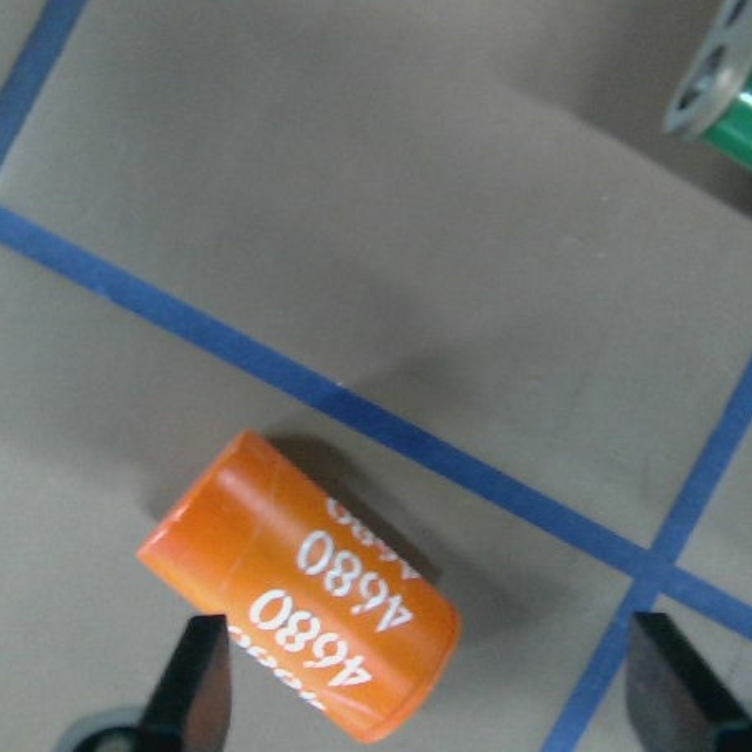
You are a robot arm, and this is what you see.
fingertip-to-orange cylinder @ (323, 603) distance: 4 cm
